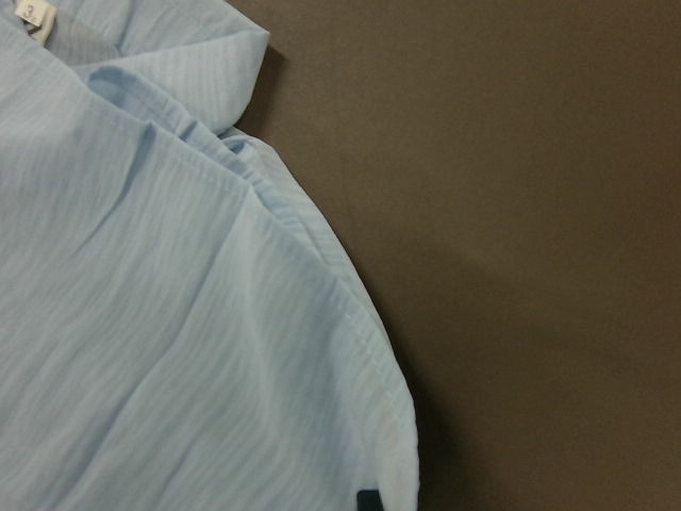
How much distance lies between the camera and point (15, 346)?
0.677 ft

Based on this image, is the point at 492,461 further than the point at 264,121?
No

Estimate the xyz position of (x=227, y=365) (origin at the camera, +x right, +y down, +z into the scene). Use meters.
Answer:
(-0.044, 0.042, 0.187)

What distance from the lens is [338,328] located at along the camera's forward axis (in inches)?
6.77

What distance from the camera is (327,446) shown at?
0.557 ft

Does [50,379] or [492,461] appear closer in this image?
[492,461]

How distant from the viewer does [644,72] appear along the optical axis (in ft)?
0.575

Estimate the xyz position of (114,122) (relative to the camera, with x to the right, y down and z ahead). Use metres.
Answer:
(-0.094, -0.054, 0.204)

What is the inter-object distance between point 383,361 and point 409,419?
0.78 inches

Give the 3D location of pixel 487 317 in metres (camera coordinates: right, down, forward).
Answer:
(0.053, 0.023, 0.179)

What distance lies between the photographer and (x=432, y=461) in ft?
0.584

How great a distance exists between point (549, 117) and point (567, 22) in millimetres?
36

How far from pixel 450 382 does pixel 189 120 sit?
143 millimetres

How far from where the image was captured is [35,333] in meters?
0.204

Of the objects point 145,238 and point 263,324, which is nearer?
point 263,324

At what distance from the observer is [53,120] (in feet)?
0.707

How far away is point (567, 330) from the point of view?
173 millimetres

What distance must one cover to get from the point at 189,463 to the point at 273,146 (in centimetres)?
12.8

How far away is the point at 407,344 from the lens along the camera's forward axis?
18.3cm

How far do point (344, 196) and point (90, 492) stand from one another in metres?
0.154

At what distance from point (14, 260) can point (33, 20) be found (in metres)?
0.111
